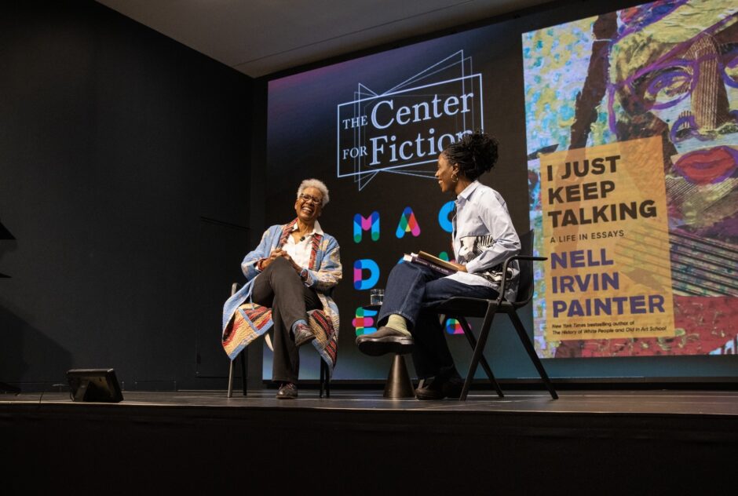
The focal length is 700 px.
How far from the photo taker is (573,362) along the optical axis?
5004 millimetres

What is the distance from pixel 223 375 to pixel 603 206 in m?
3.71

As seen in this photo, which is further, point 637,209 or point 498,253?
point 637,209

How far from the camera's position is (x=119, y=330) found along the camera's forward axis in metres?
5.68

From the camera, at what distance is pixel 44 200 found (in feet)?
17.2

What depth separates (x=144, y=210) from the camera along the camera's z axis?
236 inches

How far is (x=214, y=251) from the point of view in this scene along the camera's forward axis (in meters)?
6.64

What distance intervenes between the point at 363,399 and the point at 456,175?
3.34 ft

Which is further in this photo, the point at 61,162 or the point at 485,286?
the point at 61,162

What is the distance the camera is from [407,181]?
5.94 metres

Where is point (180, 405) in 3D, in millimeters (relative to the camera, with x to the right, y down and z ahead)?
(-556, 464, 2064)

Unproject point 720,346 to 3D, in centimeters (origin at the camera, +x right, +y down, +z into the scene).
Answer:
(224, 63, 447)

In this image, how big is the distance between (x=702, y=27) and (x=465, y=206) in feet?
9.72

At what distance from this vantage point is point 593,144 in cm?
509

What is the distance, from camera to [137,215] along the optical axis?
19.5 ft

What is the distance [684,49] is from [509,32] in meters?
1.39

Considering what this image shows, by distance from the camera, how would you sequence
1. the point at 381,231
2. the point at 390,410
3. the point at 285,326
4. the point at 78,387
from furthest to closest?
the point at 381,231, the point at 285,326, the point at 78,387, the point at 390,410

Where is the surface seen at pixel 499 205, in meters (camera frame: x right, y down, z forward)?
(0.52, -0.17, 2.80)

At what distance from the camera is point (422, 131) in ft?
19.5

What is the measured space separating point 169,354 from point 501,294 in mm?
4175

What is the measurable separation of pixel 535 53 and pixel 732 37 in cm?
138

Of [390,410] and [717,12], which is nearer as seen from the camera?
[390,410]

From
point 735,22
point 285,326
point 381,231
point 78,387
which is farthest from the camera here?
point 381,231
